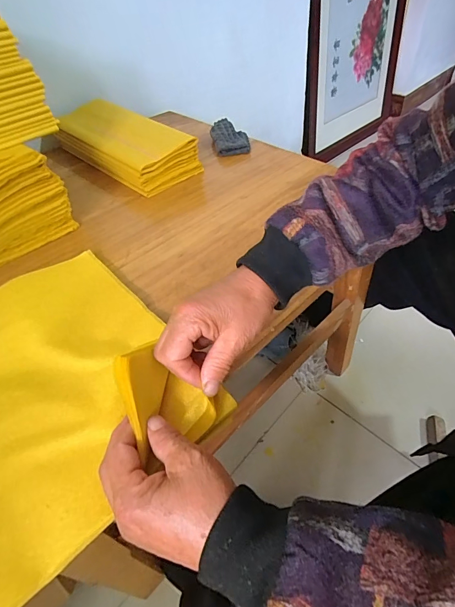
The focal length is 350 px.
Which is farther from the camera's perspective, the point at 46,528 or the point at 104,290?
the point at 104,290

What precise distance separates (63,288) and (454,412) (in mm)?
762

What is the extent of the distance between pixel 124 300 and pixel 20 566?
23.4 cm

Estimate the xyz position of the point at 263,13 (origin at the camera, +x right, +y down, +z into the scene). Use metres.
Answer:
(0.099, -0.808, 0.909)

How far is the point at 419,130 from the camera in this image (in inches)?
10.65

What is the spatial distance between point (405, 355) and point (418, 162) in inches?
25.48

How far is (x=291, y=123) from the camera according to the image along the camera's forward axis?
132.9 cm

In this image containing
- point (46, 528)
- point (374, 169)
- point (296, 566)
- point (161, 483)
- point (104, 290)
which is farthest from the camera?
point (104, 290)

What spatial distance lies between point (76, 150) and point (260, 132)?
0.832 metres

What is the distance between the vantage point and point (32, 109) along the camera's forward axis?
461mm

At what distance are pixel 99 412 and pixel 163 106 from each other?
992 millimetres

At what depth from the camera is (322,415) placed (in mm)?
786

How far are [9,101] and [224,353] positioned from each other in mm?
425

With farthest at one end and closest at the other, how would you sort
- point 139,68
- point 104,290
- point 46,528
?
point 139,68, point 104,290, point 46,528

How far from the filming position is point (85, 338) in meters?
0.377

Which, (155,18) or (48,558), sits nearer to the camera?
(48,558)

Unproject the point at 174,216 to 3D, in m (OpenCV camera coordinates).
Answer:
(-0.078, -0.133, 0.532)

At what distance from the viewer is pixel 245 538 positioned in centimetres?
21.9

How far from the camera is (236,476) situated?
2.329 feet

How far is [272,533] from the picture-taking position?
219 mm

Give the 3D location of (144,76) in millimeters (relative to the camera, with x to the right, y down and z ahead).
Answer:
(-207, -574, 861)

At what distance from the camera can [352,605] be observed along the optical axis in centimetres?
19.6

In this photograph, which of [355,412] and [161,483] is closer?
[161,483]
